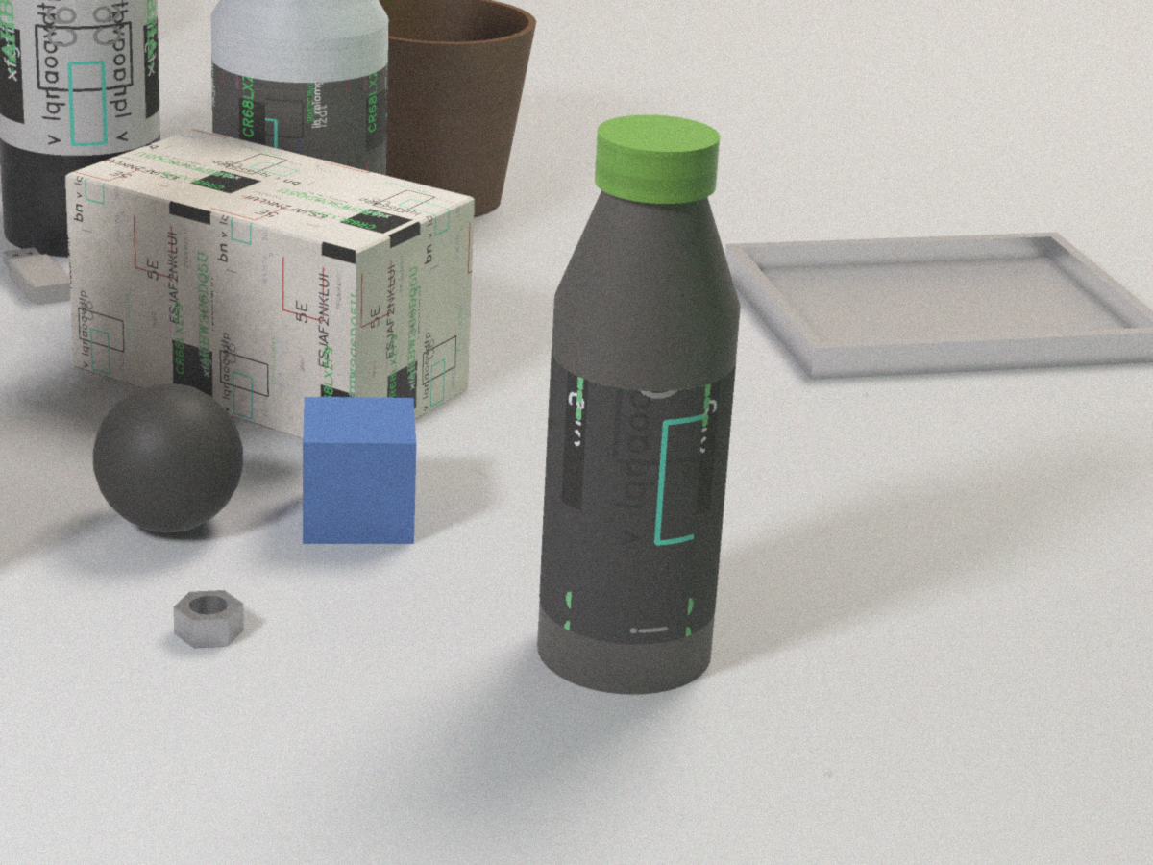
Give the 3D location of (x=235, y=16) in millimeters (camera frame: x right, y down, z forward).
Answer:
(-115, -141, 800)

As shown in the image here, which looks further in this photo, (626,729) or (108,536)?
(108,536)

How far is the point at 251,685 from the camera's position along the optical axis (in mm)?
609

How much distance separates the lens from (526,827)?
1.825 ft

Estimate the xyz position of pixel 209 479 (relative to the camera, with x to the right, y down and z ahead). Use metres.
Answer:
(-0.103, 0.013, 0.665)

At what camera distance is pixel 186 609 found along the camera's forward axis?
626mm

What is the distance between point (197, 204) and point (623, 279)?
21.6 cm

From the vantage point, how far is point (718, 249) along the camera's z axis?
0.582 m

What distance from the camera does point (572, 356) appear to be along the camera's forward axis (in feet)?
1.917

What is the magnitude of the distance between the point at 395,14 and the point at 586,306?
415mm

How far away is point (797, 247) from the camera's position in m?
0.901

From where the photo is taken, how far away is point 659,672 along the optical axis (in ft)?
2.012

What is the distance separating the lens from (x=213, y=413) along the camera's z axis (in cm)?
67.1

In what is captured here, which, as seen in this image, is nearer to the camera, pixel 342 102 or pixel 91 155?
pixel 342 102

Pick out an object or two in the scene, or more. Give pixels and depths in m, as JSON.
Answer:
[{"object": "nut", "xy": [208, 618], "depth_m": 0.622}, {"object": "bottle", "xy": [639, 418], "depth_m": 0.582}]

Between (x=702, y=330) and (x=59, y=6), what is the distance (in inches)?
14.41

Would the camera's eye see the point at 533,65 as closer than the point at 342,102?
No

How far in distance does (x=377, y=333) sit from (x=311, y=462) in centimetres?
7.3
